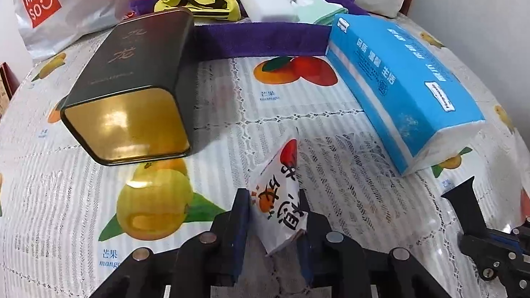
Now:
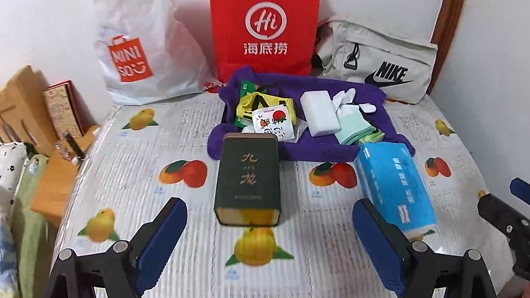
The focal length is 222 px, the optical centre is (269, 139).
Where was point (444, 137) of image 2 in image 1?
[435, 47]
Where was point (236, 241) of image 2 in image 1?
[121, 189]
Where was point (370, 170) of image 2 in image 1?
[356, 43]
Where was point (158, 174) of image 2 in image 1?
[48, 115]
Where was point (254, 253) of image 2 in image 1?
[149, 209]
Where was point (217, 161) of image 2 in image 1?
hidden
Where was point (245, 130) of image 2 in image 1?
hidden
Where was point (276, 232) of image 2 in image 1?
[191, 165]
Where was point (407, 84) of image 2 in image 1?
out of view
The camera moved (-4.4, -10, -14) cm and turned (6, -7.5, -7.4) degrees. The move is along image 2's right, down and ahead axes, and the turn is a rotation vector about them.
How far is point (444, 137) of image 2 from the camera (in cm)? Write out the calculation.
Match in image 1: (435, 47)
Lens distortion: too large to triangulate
Depth by eye ~ 43.7 cm
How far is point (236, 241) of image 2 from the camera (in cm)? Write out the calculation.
Match in image 1: (121, 189)
Lens distortion: too large to triangulate
Depth by eye ~ 27.2 cm
